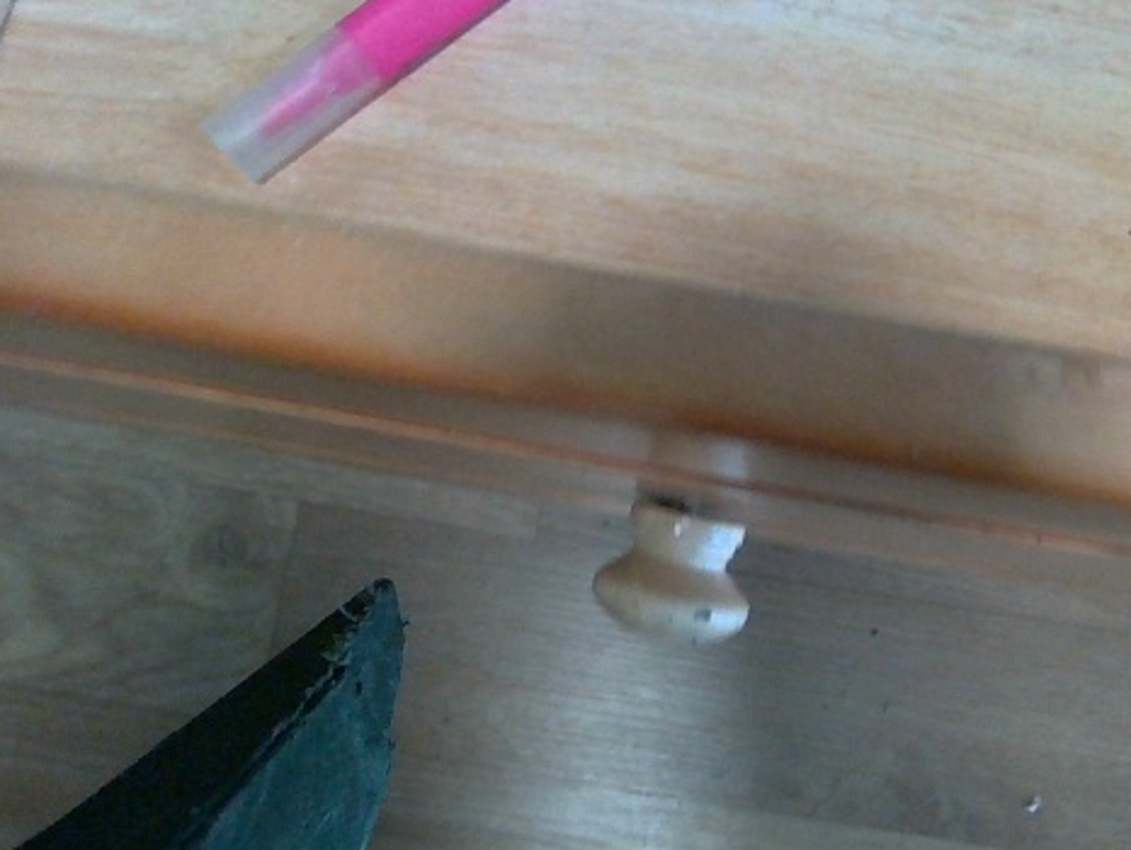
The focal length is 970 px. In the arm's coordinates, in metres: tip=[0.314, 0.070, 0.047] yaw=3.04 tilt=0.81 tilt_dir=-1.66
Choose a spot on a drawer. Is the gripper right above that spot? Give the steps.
Drawer: pixel (899, 392)
Going straight down, the gripper lands at: (758, 630)
Offset right in the image ≈ 0.009 m
Offset up in the image ≈ 0.018 m
Image right, in the arm's axes = (cos(yaw), sin(yaw)) = (cos(3.04), sin(3.04)) = (-0.995, 0.101)
Image up, in the arm's axes = (-sin(yaw), cos(yaw)) = (-0.101, -0.995)
Move = offset right · image right + offset up · image up = 0.009 · (-0.995, 0.101) + 0.018 · (-0.101, -0.995) = (-0.011, -0.017) m
Target = tip + move = (0.314, 0.070) + (-0.011, -0.017) = (0.303, 0.053) m
Distance to move = √((-0.011)² + (-0.017)²) = 0.02025 m
Lined up (within 0.02 m)? 0.02025 ≥ 0.02, so no
